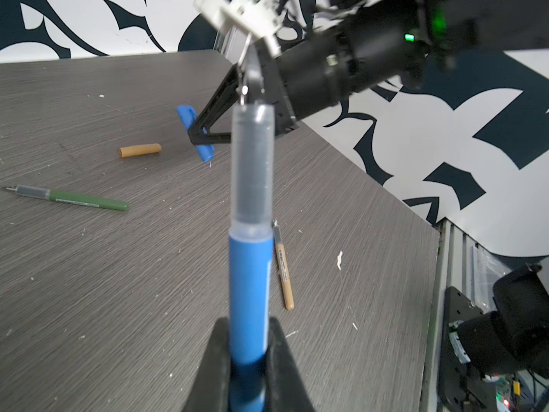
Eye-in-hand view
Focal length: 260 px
What's the range from the camera to the surface at (x=40, y=74)?
A) 0.204 m B) 0.358 m C) 0.116 m D) 0.627 m
B
Which is farther out, the surface at (x=266, y=62) or the surface at (x=185, y=383)?
A) the surface at (x=185, y=383) B) the surface at (x=266, y=62)
A
Estimate depth: the surface at (x=154, y=2).
A) 1.939 m B) 0.990 m C) 3.798 m D) 0.505 m
D
How far are the surface at (x=185, y=383) and the surface at (x=154, y=2) from each other?
A) 0.361 m B) 0.645 m
B
nearer the camera? the surface at (x=185, y=72) or the surface at (x=451, y=403)
A) the surface at (x=185, y=72) B) the surface at (x=451, y=403)
B
